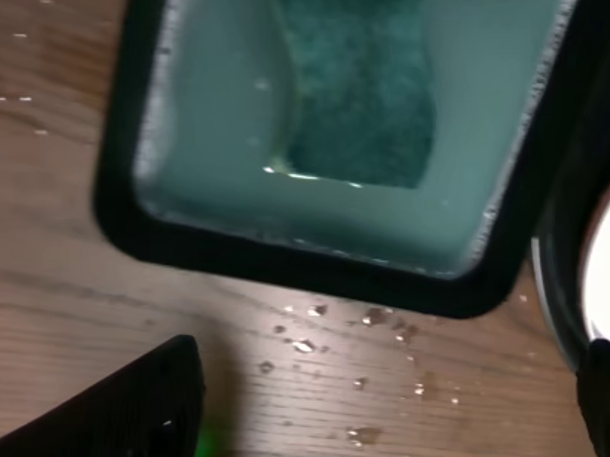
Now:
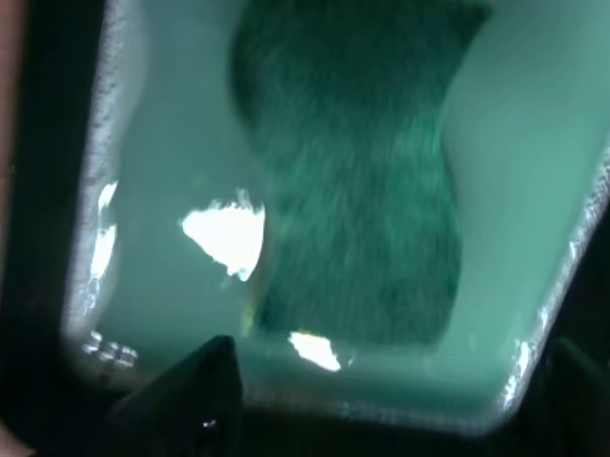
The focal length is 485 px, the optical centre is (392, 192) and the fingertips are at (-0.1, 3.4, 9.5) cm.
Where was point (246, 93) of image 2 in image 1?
out of view
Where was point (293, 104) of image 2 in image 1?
out of view
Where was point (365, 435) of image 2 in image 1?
[356, 272]
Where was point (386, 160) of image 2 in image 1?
[383, 35]
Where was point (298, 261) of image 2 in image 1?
[317, 110]
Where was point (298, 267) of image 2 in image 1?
[317, 114]
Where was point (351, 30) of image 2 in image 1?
out of view
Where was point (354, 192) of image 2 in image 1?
[360, 58]
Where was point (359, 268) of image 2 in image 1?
[361, 115]
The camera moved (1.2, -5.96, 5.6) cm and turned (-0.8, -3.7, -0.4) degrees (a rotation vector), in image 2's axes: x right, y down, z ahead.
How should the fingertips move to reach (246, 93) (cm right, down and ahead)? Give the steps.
Same point in image 1: out of view, so can't triangulate
Depth ≈ 13.6 cm
Right of the camera = (x - centre x) × depth / focal length = (246 - 392) × 13.6 / 485 = -4.1 cm
Down from the camera = (y - centre y) × depth / focal length = (93 - 192) × 13.6 / 485 = -2.8 cm
From the fingertips = (right, down, depth) - fingertips = (-4.1, -2.8, 13.6) - (-0.1, 3.4, 9.5) = (-4.0, -6.2, 4.1) cm
Would the fingertips close on that exact spot? no
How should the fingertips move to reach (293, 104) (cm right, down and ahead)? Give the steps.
Same point in image 1: out of view, so can't triangulate
Depth ≈ 13.7 cm
Right of the camera = (x - centre x) × depth / focal length = (293 - 392) × 13.7 / 485 = -2.8 cm
Down from the camera = (y - centre y) × depth / focal length = (104 - 192) × 13.7 / 485 = -2.5 cm
From the fingertips = (right, down, depth) - fingertips = (-2.8, -2.5, 13.7) - (-0.1, 3.4, 9.5) = (-2.7, -5.9, 4.2) cm
Would the fingertips close on that exact spot? no
